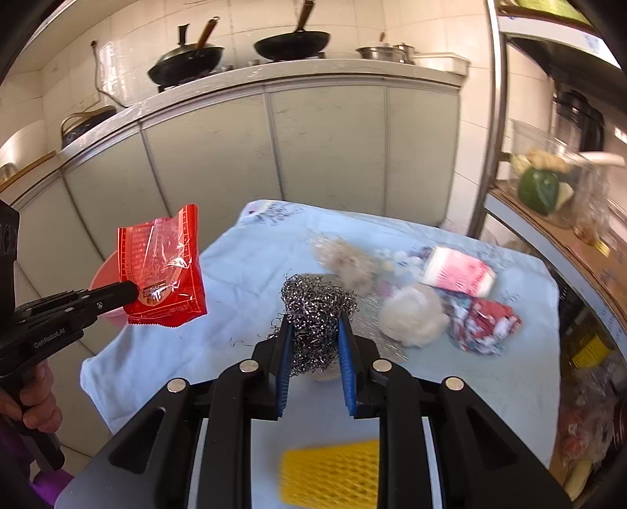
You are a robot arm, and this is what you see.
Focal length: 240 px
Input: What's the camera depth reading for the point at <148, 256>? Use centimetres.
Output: It's about 16.6 centimeters away.
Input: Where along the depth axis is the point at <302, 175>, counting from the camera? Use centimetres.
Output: The depth is 77.2 centimeters.
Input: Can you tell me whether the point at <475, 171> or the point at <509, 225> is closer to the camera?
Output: Going with the point at <509, 225>.
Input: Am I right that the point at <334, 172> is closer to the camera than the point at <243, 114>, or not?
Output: no
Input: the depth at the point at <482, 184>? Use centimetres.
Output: Somewhere near 40.6 centimeters.
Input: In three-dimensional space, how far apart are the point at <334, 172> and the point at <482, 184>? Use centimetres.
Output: I get 50.5 centimeters.
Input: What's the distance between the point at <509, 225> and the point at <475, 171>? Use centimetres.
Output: About 60.6 centimeters, straight-line.
